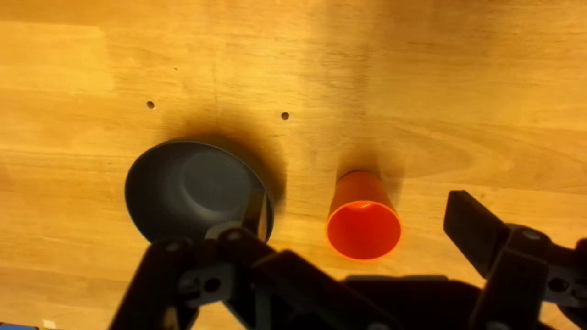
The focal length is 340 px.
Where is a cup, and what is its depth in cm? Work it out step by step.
Location: (363, 228)
Edges: (330, 208), (400, 224)
Size in pixels = sqrt((400 - 330)^2 + (224 - 208)^2) = 72 px
True size ≈ 7.4 cm
Distance = focal length * true size / size in pixels = 340 * 7.4 / 72 = 34.9 cm
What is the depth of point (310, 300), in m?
0.08
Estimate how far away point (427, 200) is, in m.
0.42
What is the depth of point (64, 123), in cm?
42.4
